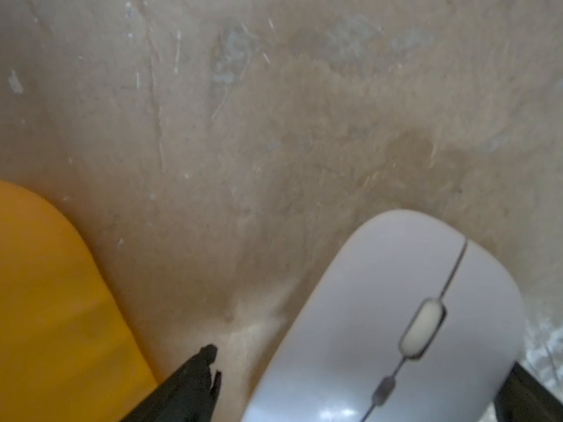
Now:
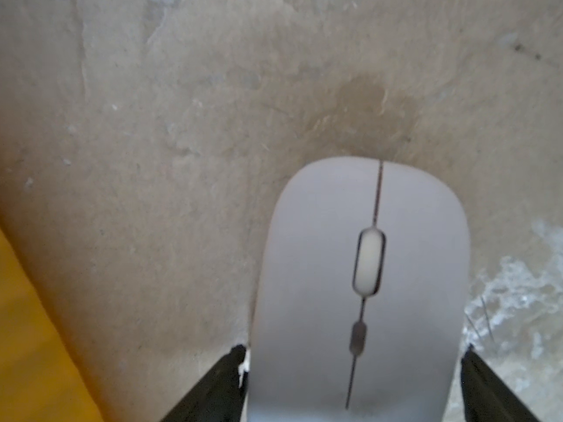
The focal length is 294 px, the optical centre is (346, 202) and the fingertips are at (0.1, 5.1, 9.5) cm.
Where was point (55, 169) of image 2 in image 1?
[140, 231]
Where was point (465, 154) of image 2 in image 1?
[522, 202]
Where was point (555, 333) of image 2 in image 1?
out of view
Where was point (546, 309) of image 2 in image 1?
out of view
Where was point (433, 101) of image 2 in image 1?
[484, 151]
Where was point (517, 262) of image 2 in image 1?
out of view
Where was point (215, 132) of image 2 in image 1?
[273, 193]
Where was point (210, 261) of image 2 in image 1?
[272, 309]
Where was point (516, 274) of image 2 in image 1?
out of view
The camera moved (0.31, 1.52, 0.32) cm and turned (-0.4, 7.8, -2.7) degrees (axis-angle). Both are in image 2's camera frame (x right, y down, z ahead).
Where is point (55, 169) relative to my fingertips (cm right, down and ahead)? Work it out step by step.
Match in image 1: (140, 231)
Lens distortion: small, but non-square pixels can throw off triangulation
Depth by eye: about 9.5 cm
Right of the camera = (x - centre x) * depth / focal length = (55 - 346) * 9.5 / 294 = -9.4 cm
Down from the camera = (y - centre y) * depth / focal length = (169 - 202) * 9.5 / 294 = -1.1 cm
From the fingertips = (right, down, depth) - fingertips = (-9.4, -1.1, 9.5) - (0.1, 5.1, 9.5) = (-9.5, -6.2, 0.0) cm
Would the fingertips close on that exact spot? no
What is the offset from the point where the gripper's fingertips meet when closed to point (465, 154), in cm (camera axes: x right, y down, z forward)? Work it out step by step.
Match in image 1: (522, 202)
Lens distortion: small
Without the rotation = (522, 202) rotated by (0.4, -7.8, 2.7) degrees = (471, 207)
Shift in y = 207 - 154 = 53 px
Pixels from centre = 207 - 202 = 5 px
Depth = (focal length * move down - pixels from centre * move ahead) / shift = (294 * 1.52 - 5 * 0.32) / 53 = (446.88 - 1.6) / 53 = 445.28 / 53 = 8.4 cm
Right of the camera = (x - centre x) * depth / focal length = (465 - 346) * 8.4 / 294 = 3.4 cm
Down from the camera = (y - centre y) * depth / focal length = (154 - 202) * 8.4 / 294 = -1.4 cm
From the fingertips = (right, down, depth) - fingertips = (3.4, -1.4, 8.4) - (0.1, 5.1, 9.5) = (3.3, -6.5, -1.1) cm
Would the fingertips close on that exact spot? no
